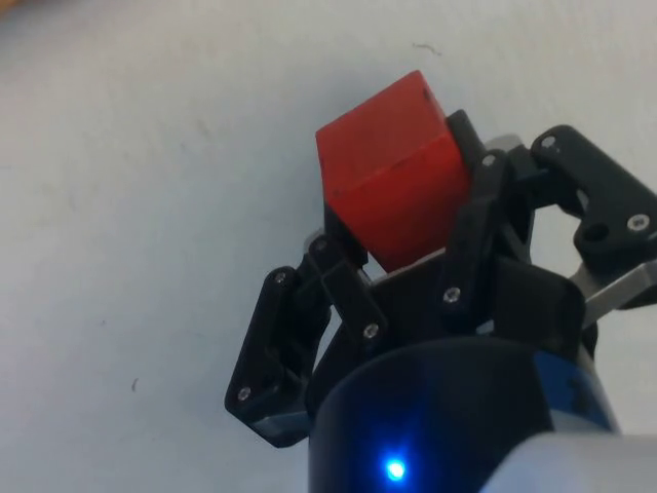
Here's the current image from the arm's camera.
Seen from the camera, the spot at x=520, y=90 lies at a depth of 34 cm.
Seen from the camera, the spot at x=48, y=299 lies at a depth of 43 cm.
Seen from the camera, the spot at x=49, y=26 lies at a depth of 32 cm.
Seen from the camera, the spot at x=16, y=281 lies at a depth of 42 cm.
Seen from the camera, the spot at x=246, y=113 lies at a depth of 35 cm.
